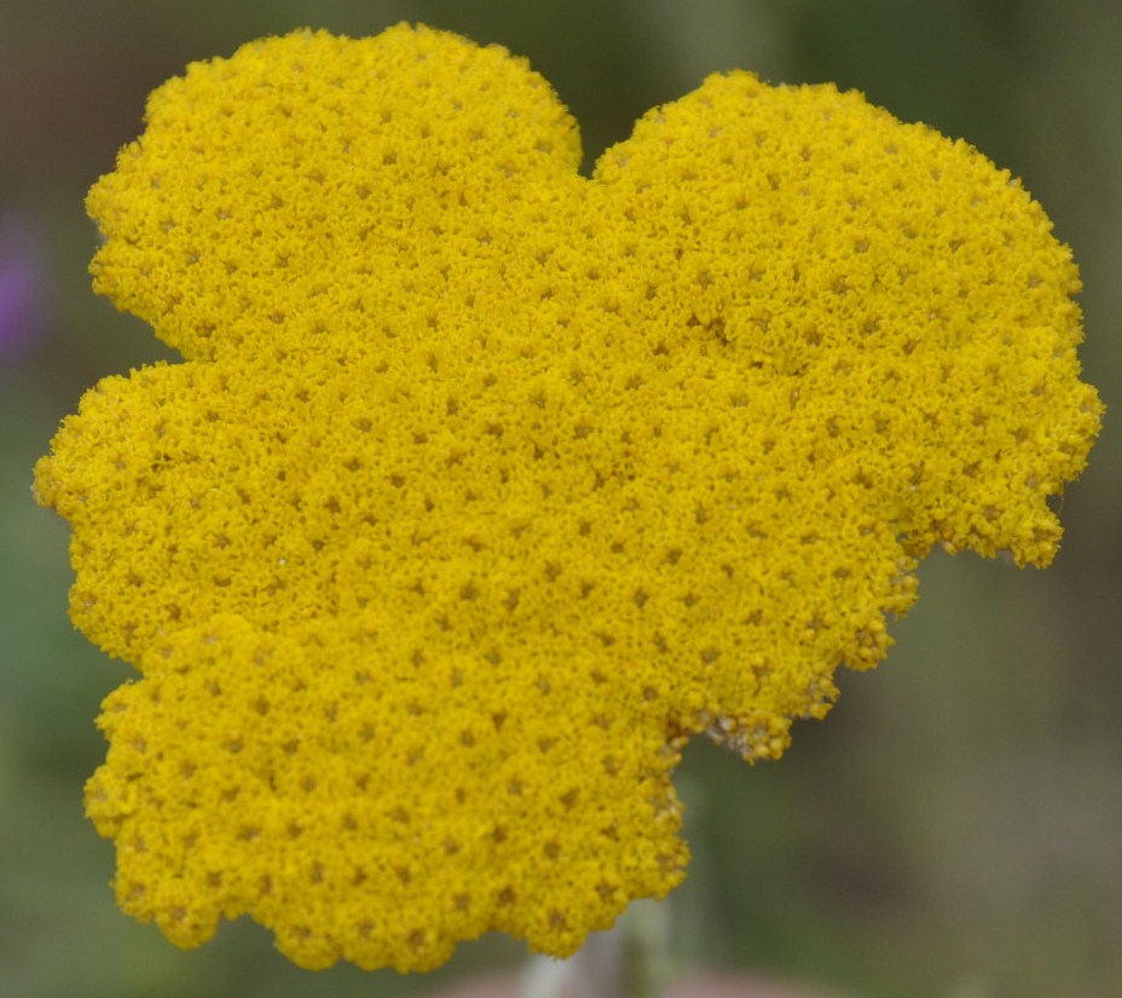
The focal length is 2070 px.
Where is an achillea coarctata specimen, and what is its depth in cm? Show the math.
Position in the image: (522, 468)
Opposite edges: (102, 722), (1008, 178)
Size in pixels = sqrt((1008 - 102)**2 + (722 - 178)**2) = 1057 px
Actual size ~ 6.6 cm
Distance = focal length * actual size / size in pixels = 2070 * 6.6 / 1057 = 12.9 cm
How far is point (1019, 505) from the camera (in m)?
0.13
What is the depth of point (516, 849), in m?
0.12
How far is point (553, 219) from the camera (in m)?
0.14
